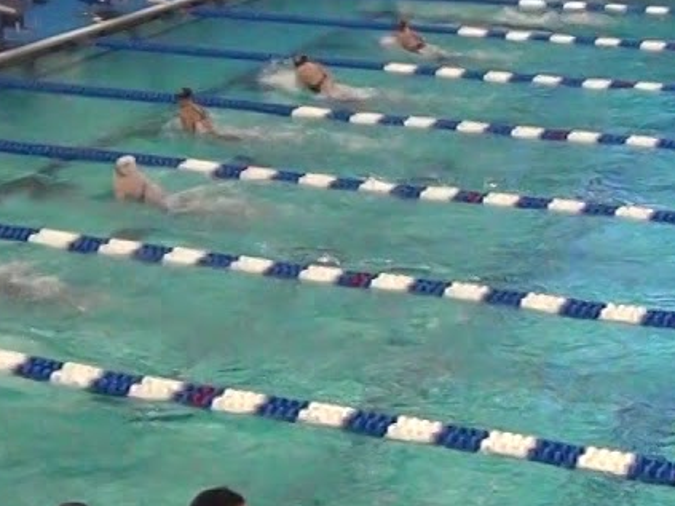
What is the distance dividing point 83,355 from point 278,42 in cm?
823

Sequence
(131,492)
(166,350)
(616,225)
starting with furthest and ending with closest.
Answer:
(616,225)
(166,350)
(131,492)

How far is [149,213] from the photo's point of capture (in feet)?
35.4

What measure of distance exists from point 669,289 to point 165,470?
3.29 m

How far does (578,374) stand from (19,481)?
2.63 meters

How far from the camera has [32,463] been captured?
7.33 meters

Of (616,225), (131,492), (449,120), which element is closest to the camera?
(131,492)

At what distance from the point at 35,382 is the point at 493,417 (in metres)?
2.13

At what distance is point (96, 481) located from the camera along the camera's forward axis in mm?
7167

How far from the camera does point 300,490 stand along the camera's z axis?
23.2ft

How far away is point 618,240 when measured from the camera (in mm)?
10164

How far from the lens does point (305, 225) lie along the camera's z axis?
10531 mm

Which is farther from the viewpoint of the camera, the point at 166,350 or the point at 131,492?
the point at 166,350

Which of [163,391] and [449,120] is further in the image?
[449,120]

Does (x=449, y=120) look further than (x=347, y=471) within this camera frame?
Yes

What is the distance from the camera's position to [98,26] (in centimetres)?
1656

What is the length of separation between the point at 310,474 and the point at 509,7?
11557 mm

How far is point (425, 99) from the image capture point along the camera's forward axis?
13.8 metres

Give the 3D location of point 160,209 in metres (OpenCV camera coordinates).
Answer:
(-1.09, -0.27, 10.81)

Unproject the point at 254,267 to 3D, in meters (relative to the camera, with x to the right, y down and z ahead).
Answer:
(-0.45, 0.08, 9.48)

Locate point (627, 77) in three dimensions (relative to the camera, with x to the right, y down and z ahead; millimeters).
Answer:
(2421, -1464, 14641)

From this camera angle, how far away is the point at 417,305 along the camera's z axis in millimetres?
9105

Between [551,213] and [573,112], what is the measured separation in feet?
9.59
